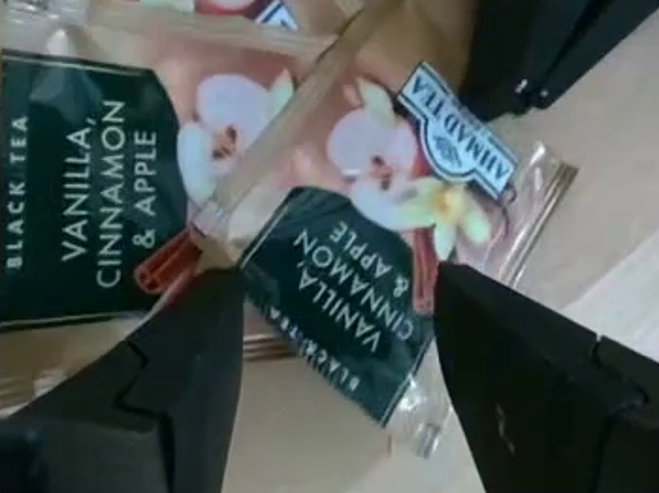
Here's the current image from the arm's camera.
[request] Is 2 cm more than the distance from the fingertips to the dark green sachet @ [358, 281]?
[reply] Yes.
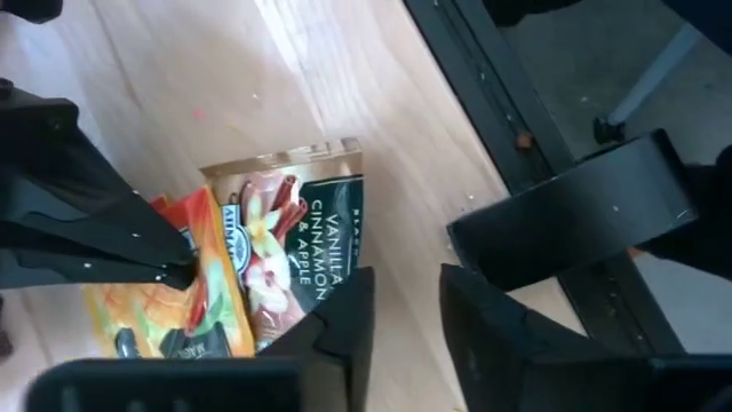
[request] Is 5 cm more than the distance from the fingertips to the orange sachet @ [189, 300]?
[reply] No.
